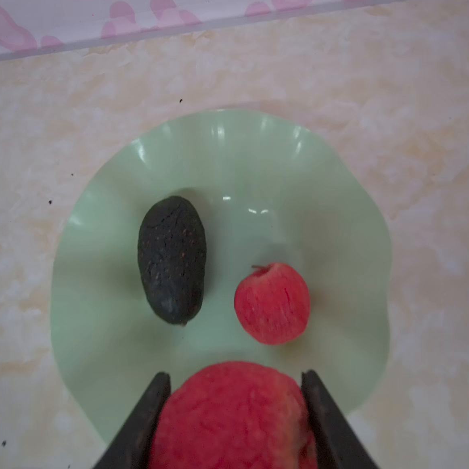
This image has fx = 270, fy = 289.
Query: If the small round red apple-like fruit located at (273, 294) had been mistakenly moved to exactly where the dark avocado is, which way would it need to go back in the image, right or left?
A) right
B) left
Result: A) right
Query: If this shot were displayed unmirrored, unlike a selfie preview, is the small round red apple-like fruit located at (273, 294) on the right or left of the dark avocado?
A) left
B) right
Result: B) right
